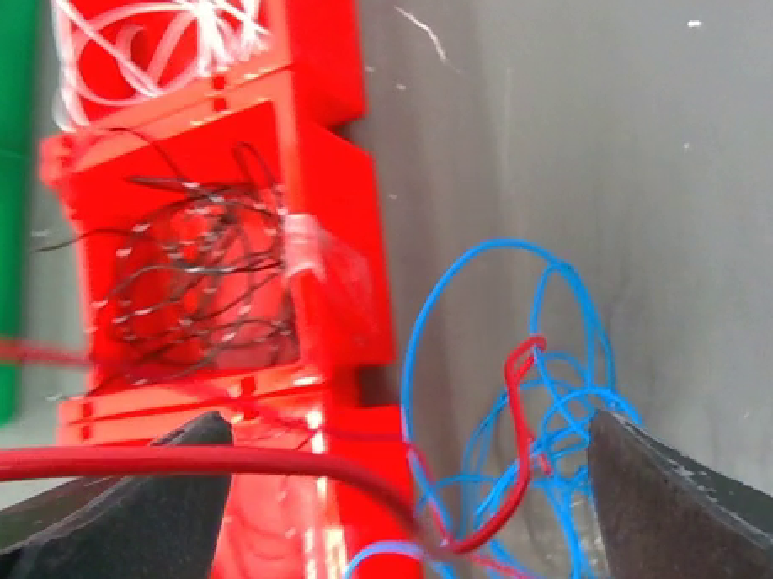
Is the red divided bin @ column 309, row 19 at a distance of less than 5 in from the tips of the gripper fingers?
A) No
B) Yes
A
